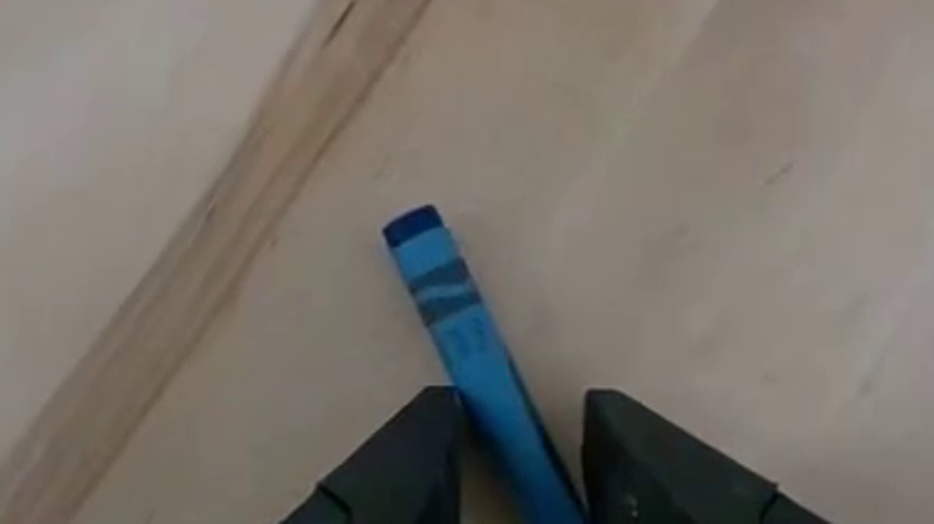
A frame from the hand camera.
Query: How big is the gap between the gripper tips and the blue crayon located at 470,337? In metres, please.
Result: 0.017
